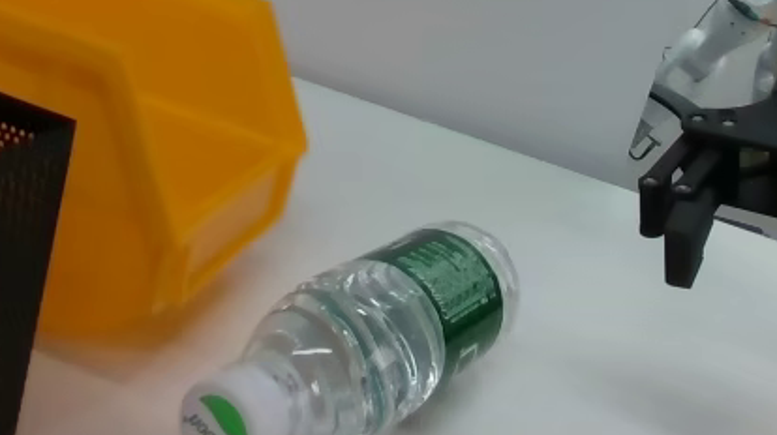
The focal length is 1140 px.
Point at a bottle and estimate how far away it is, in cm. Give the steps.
Location: (368, 362)
Endpoints: (300, 286), (391, 430)
Apparent size = sqrt((391 - 300)^2 + (430 - 286)^2) = 170 px
Actual size: about 6.1 cm
Distance = focal length * actual size / apparent size = 1140 * 6.1 / 170 = 40.9 cm
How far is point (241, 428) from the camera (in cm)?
34.7
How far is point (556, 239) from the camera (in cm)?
66.3
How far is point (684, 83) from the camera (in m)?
1.855
